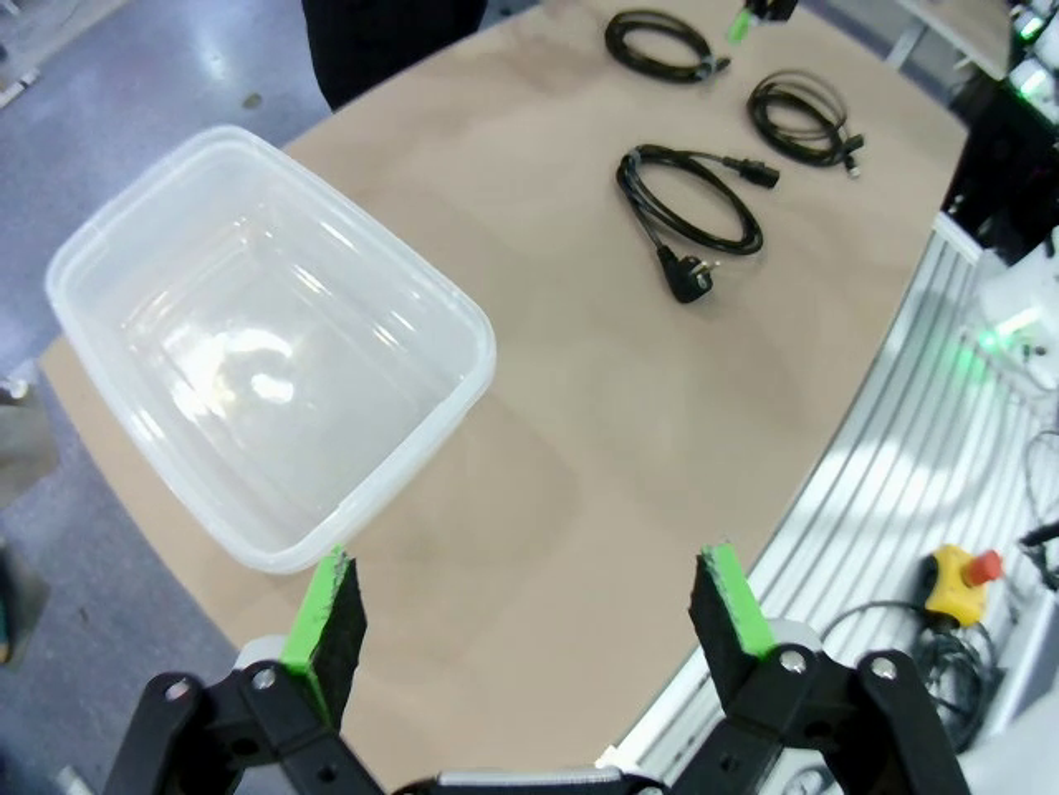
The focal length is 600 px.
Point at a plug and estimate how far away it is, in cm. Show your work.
Location: (689, 280)
Opposite edges: (665, 278), (706, 263)
Span in pixels = sqrt((706 - 665)^2 + (278 - 263)^2) = 44 px
Actual span: about 3.9 cm
Distance from the camera = focal length * actual span / span in pixels = 600 * 3.9 / 44 = 53.2 cm
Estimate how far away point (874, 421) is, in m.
0.672
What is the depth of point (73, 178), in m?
1.608
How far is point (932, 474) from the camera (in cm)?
65.4
